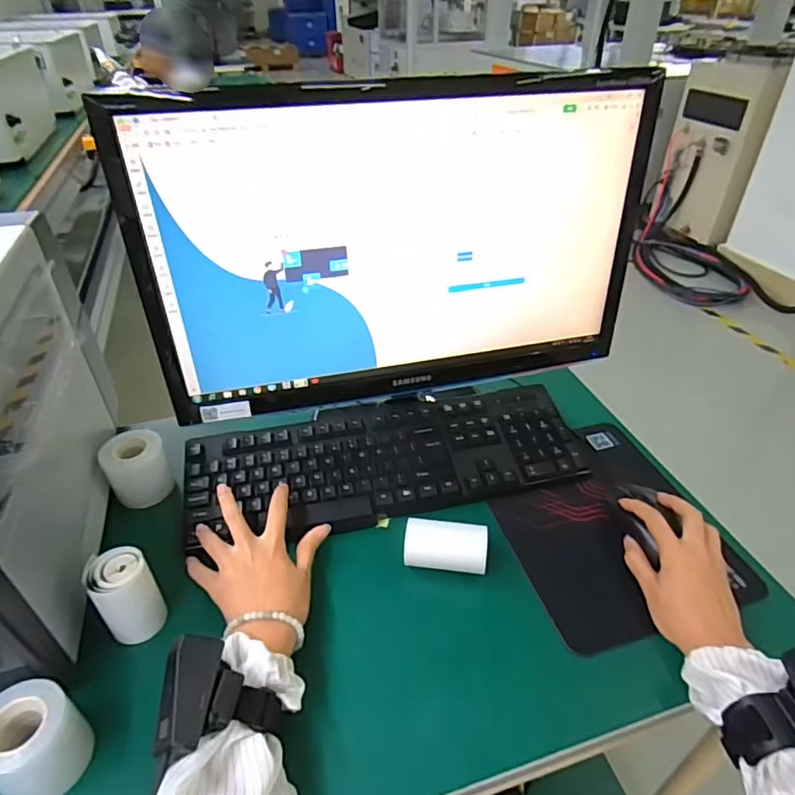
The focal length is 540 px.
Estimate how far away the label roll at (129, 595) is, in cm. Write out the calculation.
Endpoints: (104, 552), (148, 641)
True size ≈ 8.6 cm
Size in pixels = √((148 - 104)² + (641 - 552)²) = 99 px
Depth = focal length × true size / size in pixels = 540 × 8.6 / 99 = 46.9 cm
